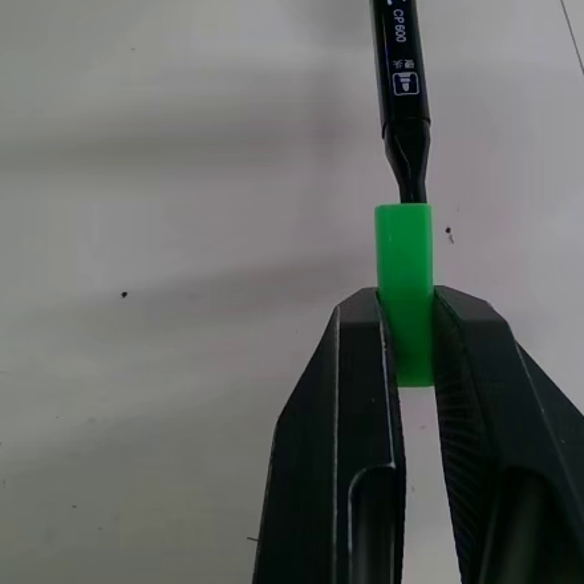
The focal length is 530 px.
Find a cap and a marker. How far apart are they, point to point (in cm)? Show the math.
Cap: pixel (405, 292), depth ~ 9.5 cm
Marker: pixel (397, 65), depth ~ 12.1 cm
Offset across the image ~ 5.1 cm
Depth offset = 12.1 - 9.5 = 2.6 cm
Straight-line distance = sqrt(offset across the image**2 + depth offset**2) = sqrt(5.1**2 + 2.6**2) = 5.7 cm
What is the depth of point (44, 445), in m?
0.134
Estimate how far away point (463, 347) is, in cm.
7.3
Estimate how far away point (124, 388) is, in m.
0.142
